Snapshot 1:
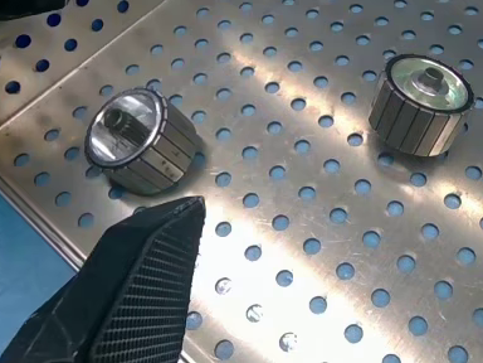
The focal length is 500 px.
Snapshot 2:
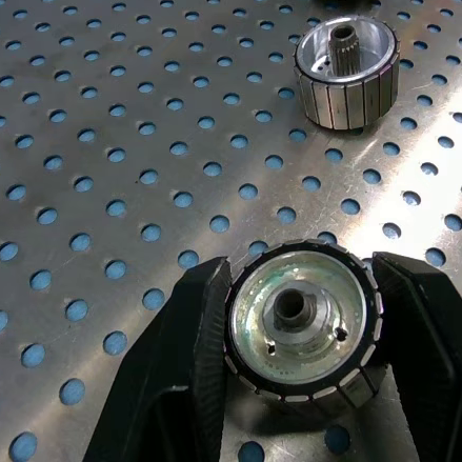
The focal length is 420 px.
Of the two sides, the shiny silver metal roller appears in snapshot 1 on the left.
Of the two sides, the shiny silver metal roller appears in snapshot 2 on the right.
